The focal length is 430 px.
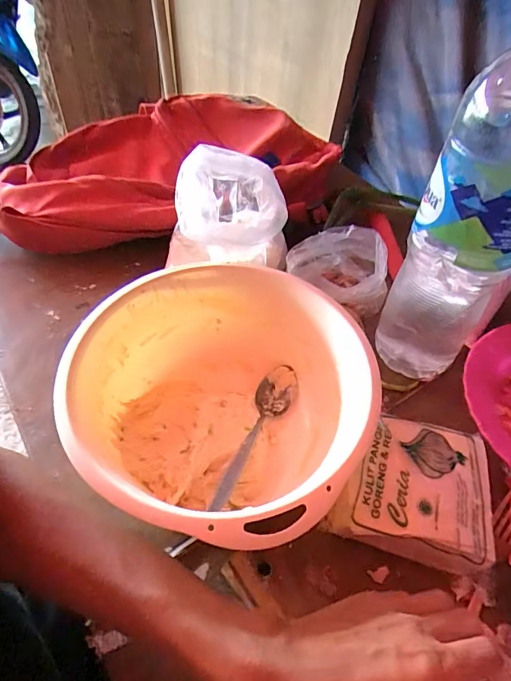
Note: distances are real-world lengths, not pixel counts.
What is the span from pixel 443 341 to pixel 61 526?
370mm

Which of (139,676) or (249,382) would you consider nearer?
(139,676)

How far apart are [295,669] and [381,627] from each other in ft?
0.18

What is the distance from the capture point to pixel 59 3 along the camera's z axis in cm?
171.8

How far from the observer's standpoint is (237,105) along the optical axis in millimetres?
727

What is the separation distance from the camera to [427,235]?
353 mm

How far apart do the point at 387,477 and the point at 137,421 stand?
0.23 m

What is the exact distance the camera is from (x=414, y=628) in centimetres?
24.3

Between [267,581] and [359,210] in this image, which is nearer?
[267,581]

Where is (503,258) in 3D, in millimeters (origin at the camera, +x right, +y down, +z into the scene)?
(190, -63, 329)

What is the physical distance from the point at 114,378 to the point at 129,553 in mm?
161

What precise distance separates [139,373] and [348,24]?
40.86 inches

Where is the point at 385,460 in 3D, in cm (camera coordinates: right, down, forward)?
(10.5, 9.7, 34.6)

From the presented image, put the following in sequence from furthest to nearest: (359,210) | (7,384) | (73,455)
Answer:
(359,210) > (7,384) > (73,455)

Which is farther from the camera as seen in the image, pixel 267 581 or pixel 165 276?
pixel 165 276

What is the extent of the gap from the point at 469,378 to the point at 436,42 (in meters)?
0.73

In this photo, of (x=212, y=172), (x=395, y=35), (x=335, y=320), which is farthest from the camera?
(x=395, y=35)

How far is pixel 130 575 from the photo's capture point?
0.870ft

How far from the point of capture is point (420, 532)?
0.32m

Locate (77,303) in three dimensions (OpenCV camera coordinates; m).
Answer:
(-0.213, -0.045, 0.514)

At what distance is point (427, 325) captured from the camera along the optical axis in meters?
0.43

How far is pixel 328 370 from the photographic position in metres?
0.42

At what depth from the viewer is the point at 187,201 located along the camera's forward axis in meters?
0.45
